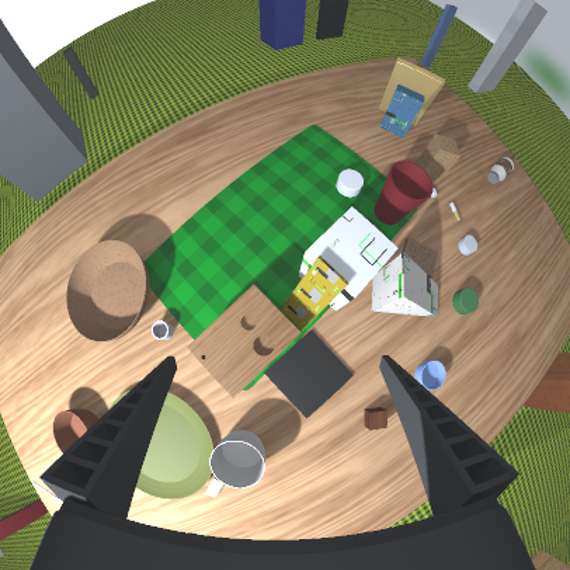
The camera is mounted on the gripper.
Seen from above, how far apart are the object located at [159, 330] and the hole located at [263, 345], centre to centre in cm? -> about 17 cm
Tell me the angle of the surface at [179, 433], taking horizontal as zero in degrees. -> about 0 deg
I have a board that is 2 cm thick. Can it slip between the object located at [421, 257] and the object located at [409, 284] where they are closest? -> no
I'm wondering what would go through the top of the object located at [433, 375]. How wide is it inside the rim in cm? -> about 5 cm
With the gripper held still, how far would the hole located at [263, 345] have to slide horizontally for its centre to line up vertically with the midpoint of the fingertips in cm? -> about 2 cm
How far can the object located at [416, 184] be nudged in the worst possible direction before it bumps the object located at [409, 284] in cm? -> about 9 cm
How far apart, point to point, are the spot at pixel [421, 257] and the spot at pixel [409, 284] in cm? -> about 15 cm
